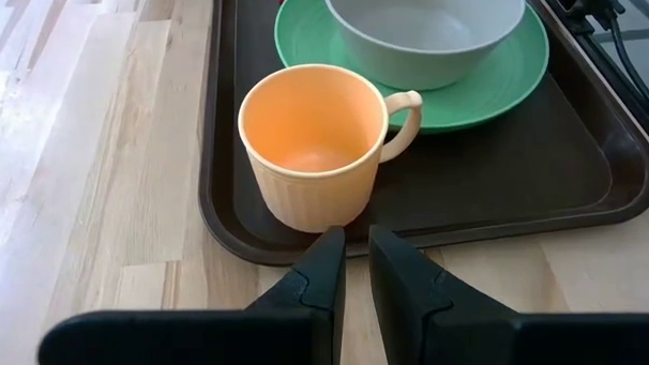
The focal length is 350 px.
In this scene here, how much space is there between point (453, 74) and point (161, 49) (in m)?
0.30

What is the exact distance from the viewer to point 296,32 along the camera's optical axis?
0.34m

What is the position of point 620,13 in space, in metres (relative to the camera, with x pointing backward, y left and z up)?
(-0.356, -0.310, 0.177)

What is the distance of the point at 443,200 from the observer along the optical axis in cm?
26.7

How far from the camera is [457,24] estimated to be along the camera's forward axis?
0.33 metres

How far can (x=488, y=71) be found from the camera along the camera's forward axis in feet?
1.06

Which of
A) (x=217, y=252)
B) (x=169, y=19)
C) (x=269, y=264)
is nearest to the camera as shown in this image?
(x=269, y=264)

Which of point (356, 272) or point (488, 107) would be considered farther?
point (488, 107)

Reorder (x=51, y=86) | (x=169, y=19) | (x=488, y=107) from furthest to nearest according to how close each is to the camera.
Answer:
1. (x=169, y=19)
2. (x=51, y=86)
3. (x=488, y=107)

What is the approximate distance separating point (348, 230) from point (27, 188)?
0.864ft

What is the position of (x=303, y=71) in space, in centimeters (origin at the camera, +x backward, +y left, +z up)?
(-21.8, 1.3, 7.0)

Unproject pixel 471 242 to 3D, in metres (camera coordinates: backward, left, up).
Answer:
(-0.249, -0.107, -0.044)

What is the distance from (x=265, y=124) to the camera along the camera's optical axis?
0.22 meters

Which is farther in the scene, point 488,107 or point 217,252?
point 488,107

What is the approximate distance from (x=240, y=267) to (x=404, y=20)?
281mm

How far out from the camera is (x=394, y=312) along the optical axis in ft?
0.26

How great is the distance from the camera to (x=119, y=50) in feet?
1.23

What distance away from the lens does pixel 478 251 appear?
0.25m

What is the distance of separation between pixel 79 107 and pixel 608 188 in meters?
0.47

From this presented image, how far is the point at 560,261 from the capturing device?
9.48 inches

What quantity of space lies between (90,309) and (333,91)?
217 millimetres

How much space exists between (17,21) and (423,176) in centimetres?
49.3
